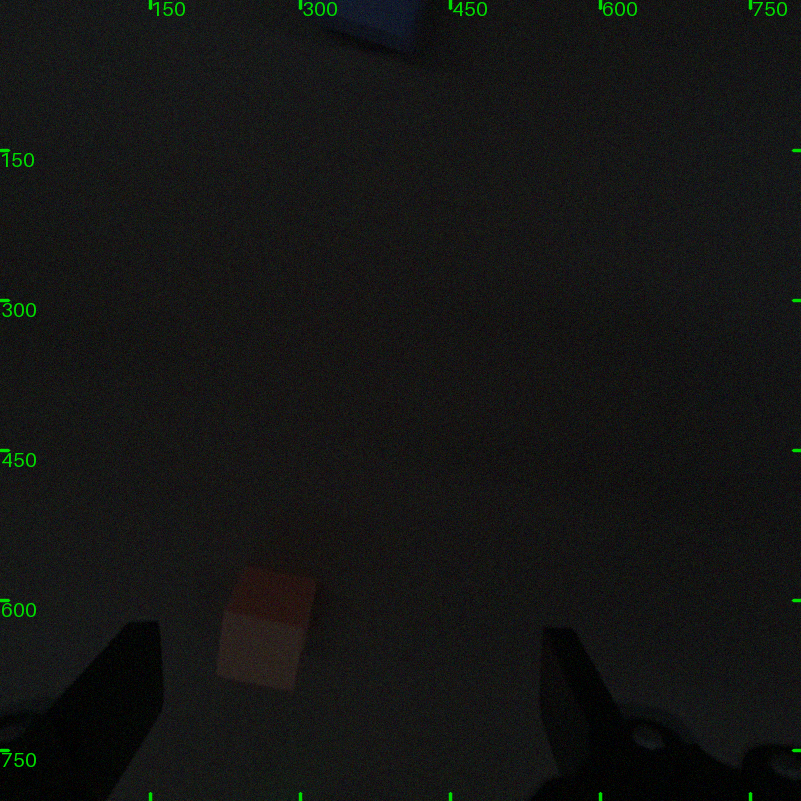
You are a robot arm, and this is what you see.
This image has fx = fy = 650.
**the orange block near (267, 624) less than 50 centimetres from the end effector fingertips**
Yep

